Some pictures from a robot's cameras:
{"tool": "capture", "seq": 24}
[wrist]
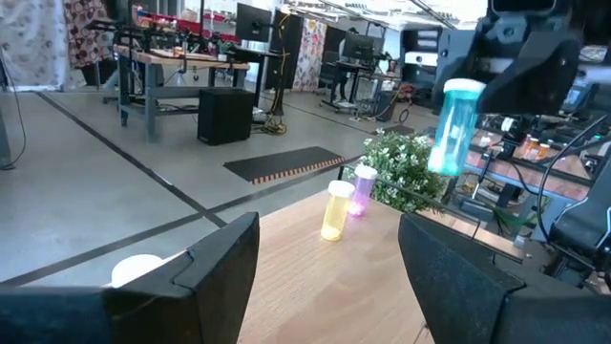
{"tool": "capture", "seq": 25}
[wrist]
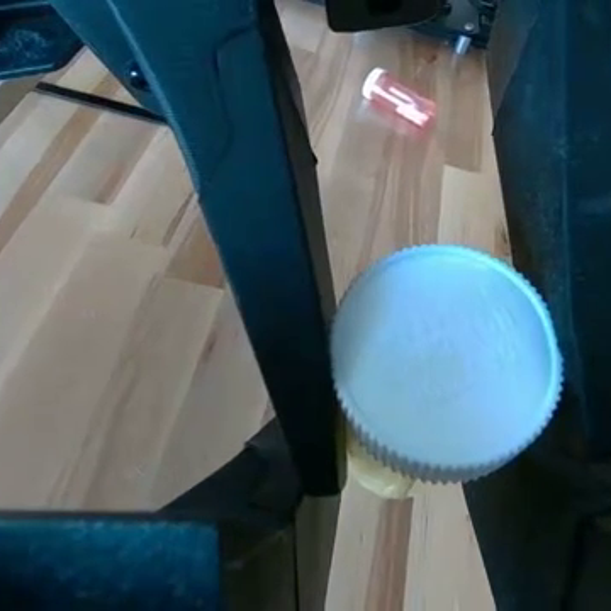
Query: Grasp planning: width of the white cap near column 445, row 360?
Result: Around 0.028 metres, I'd say.
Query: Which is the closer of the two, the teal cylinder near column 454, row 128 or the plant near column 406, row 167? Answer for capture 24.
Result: The teal cylinder is closer to the camera.
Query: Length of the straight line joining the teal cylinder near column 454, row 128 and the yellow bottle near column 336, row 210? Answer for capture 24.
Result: The distance is about 0.159 metres.
